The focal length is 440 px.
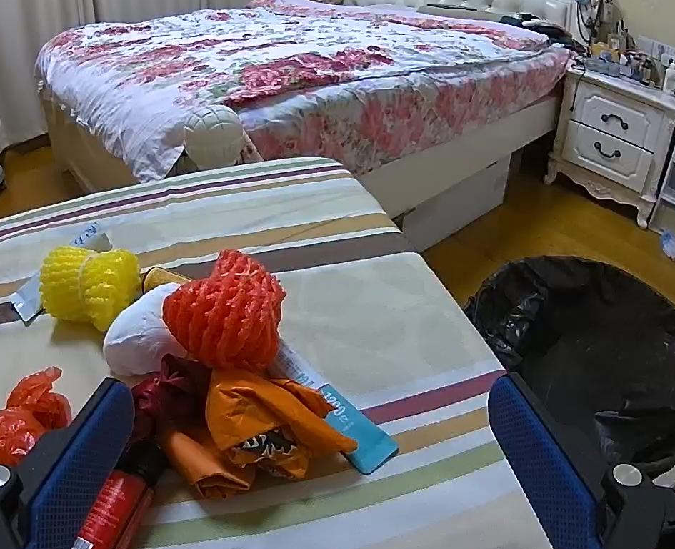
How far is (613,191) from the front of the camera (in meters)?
1.590

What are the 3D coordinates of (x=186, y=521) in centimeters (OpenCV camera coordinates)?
(-6.6, 11.1, 16.5)

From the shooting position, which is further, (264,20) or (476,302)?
(264,20)

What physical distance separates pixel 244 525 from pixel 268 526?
0.034 ft

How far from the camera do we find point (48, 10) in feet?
6.050

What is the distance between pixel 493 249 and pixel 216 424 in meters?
1.378

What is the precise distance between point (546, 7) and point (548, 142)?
0.702 meters

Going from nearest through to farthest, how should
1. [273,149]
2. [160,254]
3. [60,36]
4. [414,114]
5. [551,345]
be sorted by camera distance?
[160,254] < [551,345] < [273,149] < [414,114] < [60,36]

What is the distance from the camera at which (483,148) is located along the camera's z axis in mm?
1288

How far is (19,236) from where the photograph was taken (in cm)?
34.5

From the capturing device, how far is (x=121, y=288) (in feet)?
0.781

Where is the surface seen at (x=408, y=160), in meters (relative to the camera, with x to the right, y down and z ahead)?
(0.174, -0.273, 1.023)

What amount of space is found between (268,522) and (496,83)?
130.1 cm

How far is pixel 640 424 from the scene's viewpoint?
36.1cm

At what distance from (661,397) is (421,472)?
34.0 cm

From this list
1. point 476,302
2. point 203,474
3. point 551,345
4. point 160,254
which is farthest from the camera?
point 551,345

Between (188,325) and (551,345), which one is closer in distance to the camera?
(188,325)

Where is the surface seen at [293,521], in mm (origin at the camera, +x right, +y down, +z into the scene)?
(-18, 108, 170)

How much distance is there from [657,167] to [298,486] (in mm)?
1865

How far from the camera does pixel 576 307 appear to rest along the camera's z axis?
0.439m

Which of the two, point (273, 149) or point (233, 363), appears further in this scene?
point (273, 149)

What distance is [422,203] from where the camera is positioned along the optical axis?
49.14 inches

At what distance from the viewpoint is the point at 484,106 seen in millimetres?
1165
